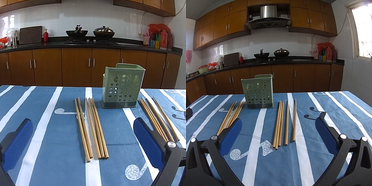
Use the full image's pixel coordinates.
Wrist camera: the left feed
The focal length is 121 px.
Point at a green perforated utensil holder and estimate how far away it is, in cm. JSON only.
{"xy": [122, 86], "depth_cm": 38.0}
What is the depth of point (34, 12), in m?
1.695
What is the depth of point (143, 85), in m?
1.697
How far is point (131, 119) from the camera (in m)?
0.345
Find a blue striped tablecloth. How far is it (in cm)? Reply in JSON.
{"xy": [48, 174], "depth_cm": 18.1}
